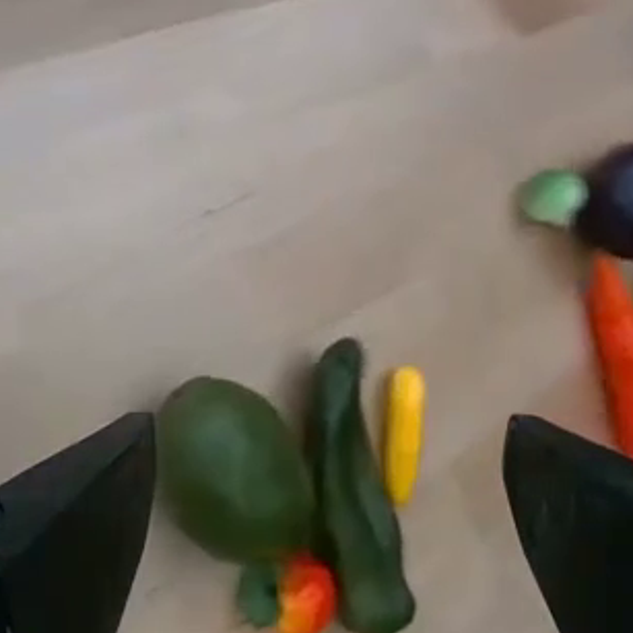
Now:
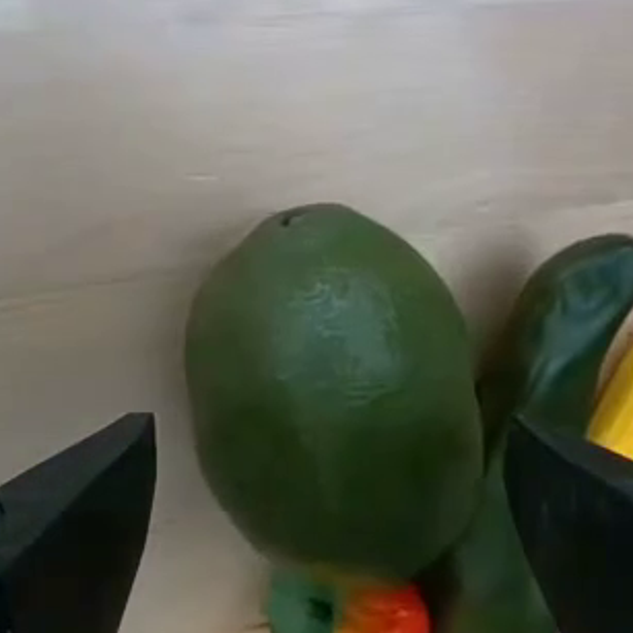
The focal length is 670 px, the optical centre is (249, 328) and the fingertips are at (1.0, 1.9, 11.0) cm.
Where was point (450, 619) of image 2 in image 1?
[341, 566]
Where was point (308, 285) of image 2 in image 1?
[196, 419]
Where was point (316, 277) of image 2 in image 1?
[198, 414]
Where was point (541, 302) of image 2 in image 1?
[319, 385]
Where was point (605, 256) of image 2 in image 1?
[339, 353]
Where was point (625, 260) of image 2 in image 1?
[348, 352]
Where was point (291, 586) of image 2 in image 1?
[251, 582]
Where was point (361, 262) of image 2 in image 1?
[217, 401]
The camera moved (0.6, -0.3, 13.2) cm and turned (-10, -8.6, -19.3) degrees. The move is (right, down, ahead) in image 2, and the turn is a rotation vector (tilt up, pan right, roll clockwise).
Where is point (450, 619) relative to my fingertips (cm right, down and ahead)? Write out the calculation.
In image 1: (341, 566)
Lens distortion: small
Corrected for the turn = (341, 566) rotated by (10, 8.6, 19.3) degrees = (374, 479)
Disparity in y = 479 - 619 = -140 px
Pixels from centre = 479 - 328 = 151 px
Depth = (focal length * move down - pixels from centre * move ahead) / disparity = (670 * (-0.3) - 151 * 13.2) / (-140) = (-201 - 1993.2) / (-140) = -2194.2 / (-140) = 15.7 cm
Right of the camera = (x - centre x) * depth / focal length = (450 - 249) * 15.7 / 670 = 4.7 cm
Down from the camera = (y - centre y) * depth / focal length = (619 - 328) * 15.7 / 670 = 6.8 cm
Offset = (right, down, depth) - fingertips = (4.7, 6.8, 15.7) - (1.0, 1.9, 11.0) = (3.7, 4.9, 4.7) cm
Between the fingers? no
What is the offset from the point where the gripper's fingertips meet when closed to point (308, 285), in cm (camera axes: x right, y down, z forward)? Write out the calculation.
In image 1: (196, 419)
Lens distortion: small, but the shift is too small to rely on once the turn is undone
Depth: about 11.0 cm
Right of the camera = (x - centre x) * depth / focal length = (308 - 249) * 11.0 / 670 = 1.0 cm
Down from the camera = (y - centre y) * depth / focal length = (285 - 328) * 11.0 / 670 = -0.7 cm
Offset = (right, down, depth) - fingertips = (1.0, -0.7, 11.0) - (1.0, 1.9, 11.0) = (0.0, -2.6, 0.0) cm
Between the fingers? no
